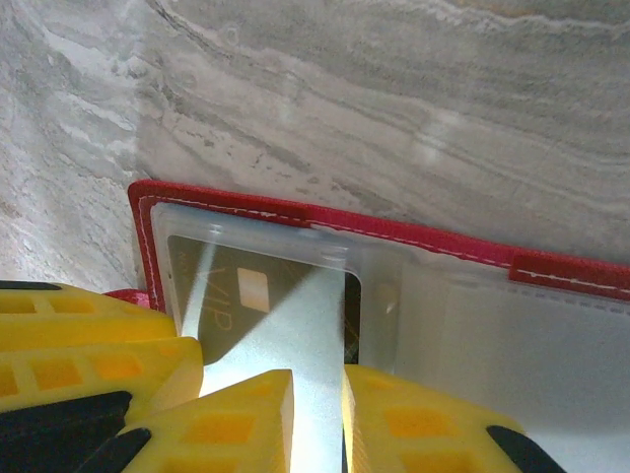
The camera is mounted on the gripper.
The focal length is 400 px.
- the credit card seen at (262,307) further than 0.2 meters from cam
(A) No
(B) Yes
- A
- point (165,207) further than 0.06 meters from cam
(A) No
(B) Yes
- B
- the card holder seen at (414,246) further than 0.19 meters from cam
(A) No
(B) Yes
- A
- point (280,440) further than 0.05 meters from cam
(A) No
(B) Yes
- B
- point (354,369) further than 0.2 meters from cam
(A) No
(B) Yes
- A
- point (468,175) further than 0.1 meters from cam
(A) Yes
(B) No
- B
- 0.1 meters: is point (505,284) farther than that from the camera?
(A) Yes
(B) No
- B
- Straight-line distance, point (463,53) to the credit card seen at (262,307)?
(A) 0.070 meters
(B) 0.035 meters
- A
